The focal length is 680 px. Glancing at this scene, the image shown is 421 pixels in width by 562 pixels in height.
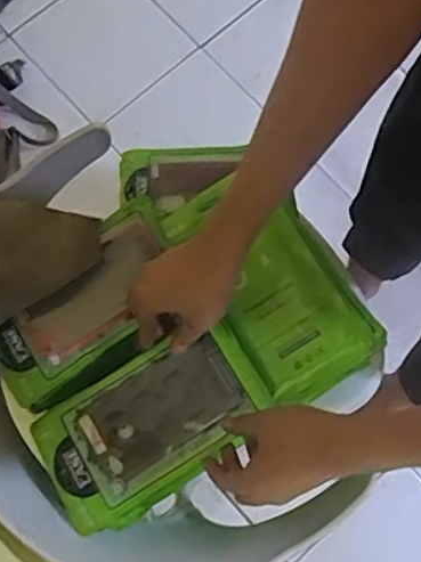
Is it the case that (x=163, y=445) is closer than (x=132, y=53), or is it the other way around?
(x=163, y=445)

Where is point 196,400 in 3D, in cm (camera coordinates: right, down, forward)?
(-1.3, 10.9, 62.3)

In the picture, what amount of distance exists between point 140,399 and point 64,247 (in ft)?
0.524

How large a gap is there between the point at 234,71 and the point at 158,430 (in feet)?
3.431

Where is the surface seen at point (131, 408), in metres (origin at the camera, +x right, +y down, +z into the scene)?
(-0.073, 0.116, 0.625)

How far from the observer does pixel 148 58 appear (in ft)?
4.738

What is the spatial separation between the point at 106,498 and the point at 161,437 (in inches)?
2.99

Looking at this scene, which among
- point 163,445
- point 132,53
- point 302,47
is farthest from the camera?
point 132,53

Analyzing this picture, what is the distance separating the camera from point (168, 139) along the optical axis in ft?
4.841

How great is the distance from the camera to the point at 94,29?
4.773ft

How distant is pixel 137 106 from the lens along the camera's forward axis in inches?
56.30

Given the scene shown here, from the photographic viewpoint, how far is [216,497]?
0.786m

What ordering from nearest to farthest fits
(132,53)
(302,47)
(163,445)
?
(302,47)
(163,445)
(132,53)

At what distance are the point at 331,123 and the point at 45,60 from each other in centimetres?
111.3

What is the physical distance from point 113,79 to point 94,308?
0.896 metres

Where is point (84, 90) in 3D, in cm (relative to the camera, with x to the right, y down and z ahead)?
(-26.4, -39.9, 141.2)

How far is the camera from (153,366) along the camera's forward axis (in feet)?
2.088

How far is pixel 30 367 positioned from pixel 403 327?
829 millimetres

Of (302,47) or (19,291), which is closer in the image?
(302,47)

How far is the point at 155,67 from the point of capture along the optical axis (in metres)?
1.444

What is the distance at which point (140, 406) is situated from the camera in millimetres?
625

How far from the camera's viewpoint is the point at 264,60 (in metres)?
1.481
